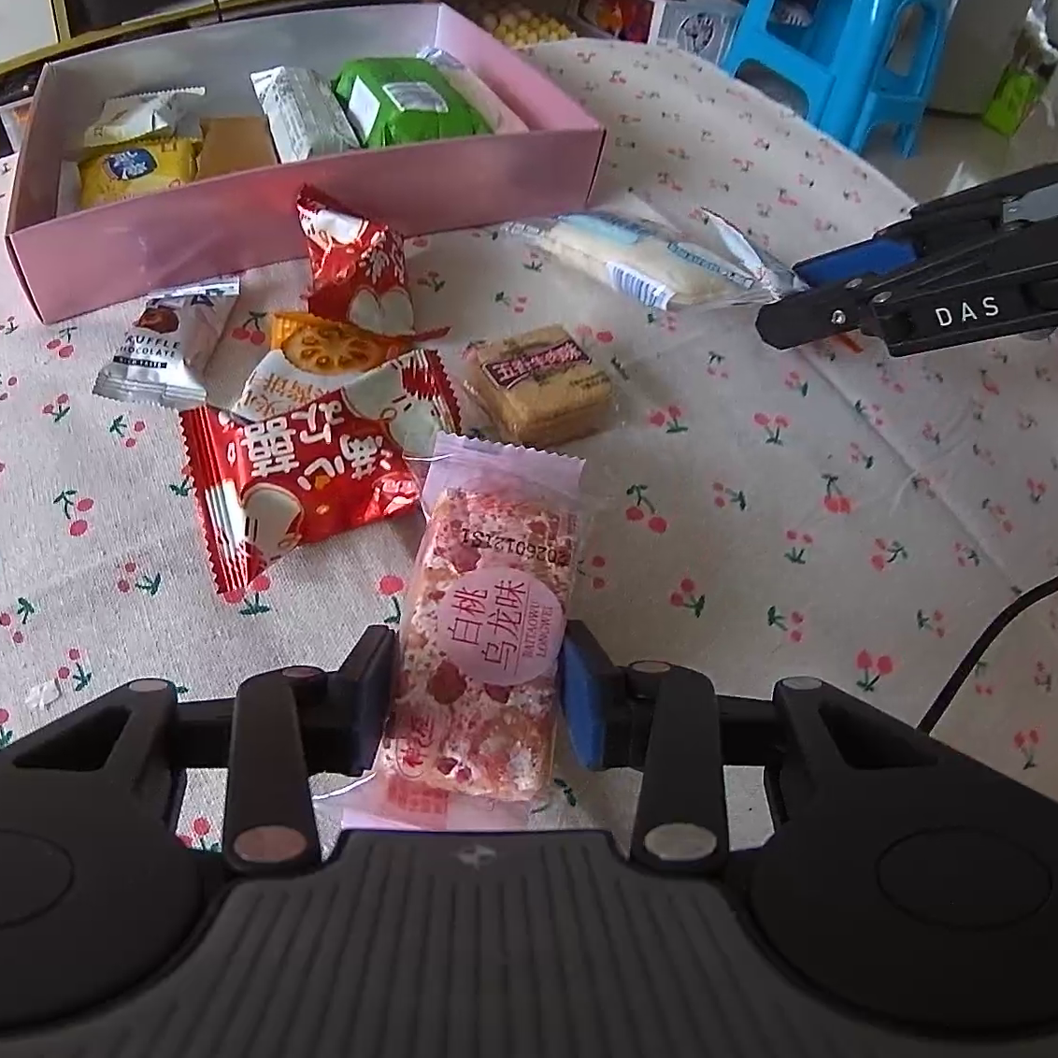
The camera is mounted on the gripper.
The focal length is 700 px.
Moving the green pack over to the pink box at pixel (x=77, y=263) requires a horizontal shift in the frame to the left.
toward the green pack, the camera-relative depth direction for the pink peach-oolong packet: farther
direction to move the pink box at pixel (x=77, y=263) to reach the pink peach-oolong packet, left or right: right
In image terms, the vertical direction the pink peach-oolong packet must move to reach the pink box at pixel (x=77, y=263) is up.
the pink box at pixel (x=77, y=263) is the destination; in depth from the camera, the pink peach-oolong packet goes farther
